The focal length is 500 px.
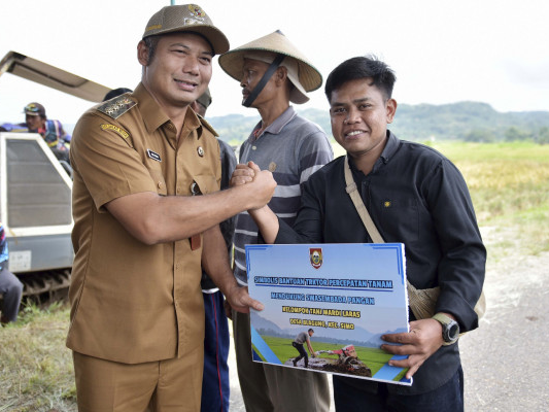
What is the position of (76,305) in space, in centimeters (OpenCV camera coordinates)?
(-75, 38, 185)

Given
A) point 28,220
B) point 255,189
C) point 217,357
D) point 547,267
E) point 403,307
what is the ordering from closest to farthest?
point 403,307 → point 255,189 → point 217,357 → point 28,220 → point 547,267

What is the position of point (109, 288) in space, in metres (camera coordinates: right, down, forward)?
(-0.62, 0.31, 1.83)

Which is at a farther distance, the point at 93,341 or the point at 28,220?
the point at 28,220

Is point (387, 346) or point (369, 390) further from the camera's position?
point (369, 390)

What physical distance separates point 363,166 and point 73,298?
1.26 m

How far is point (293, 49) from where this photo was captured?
2.70m

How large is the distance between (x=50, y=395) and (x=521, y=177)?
72.8 ft

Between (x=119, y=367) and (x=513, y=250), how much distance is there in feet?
24.9

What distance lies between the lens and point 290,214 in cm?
252

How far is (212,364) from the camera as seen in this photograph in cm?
284

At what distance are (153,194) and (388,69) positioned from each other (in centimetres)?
104

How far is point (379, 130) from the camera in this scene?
1971mm

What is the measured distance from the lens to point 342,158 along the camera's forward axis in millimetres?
2132

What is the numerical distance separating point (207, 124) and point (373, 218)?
93cm

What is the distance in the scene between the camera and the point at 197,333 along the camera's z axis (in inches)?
80.8

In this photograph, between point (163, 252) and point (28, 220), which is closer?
point (163, 252)

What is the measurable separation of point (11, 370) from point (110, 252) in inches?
112

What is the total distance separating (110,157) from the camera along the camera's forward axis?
5.74 ft

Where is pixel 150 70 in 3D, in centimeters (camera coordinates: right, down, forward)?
(-51, -56, 202)

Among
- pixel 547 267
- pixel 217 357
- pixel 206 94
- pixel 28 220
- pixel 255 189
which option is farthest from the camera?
pixel 547 267

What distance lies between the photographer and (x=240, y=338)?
2.78 meters

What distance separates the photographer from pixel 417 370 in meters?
1.79
